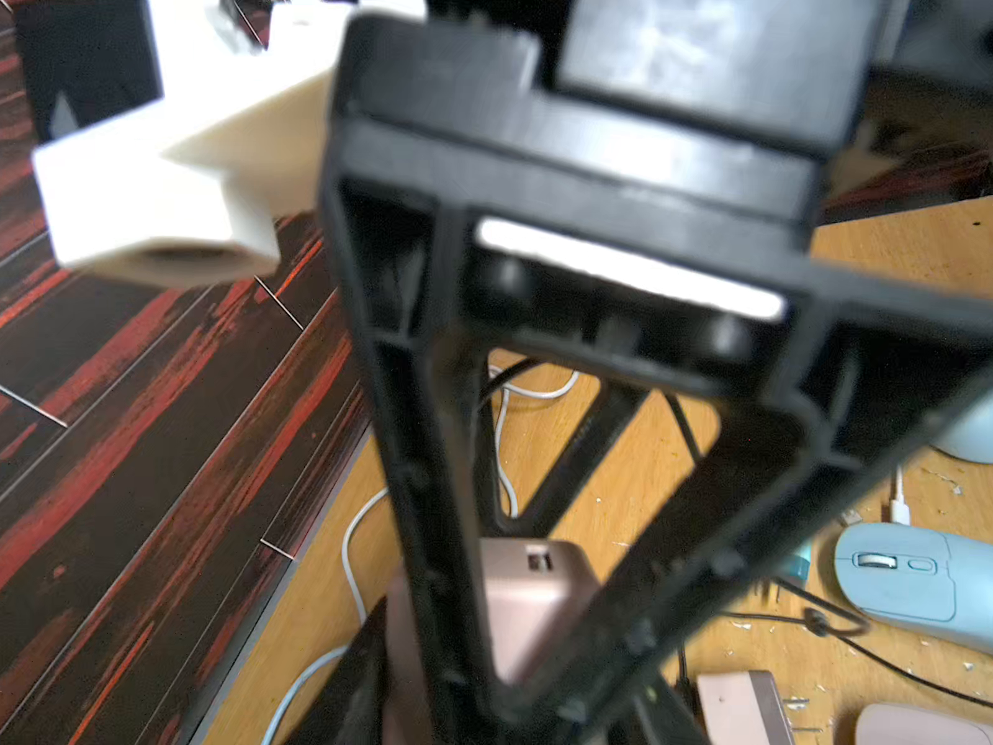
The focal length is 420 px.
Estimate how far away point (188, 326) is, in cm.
43.5
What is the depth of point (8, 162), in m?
0.332
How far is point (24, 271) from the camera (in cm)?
33.7
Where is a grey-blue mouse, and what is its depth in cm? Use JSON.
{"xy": [954, 588], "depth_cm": 23.6}
